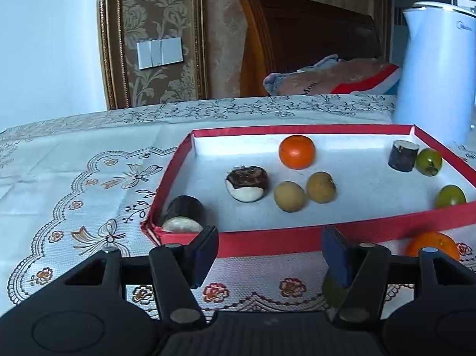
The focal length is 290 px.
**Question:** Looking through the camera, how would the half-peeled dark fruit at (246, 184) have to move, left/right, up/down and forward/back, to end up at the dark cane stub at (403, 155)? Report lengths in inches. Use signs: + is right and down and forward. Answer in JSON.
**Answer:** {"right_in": 7.1, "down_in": -1.1, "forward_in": 2.0}

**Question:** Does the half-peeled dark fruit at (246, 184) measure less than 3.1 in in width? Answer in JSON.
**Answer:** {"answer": true}

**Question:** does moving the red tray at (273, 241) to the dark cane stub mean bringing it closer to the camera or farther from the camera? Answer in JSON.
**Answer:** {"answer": "farther"}

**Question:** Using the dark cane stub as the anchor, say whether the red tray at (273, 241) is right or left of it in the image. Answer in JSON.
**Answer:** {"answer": "left"}

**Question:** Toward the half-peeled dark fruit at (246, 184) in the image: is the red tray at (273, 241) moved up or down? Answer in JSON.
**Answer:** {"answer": "up"}

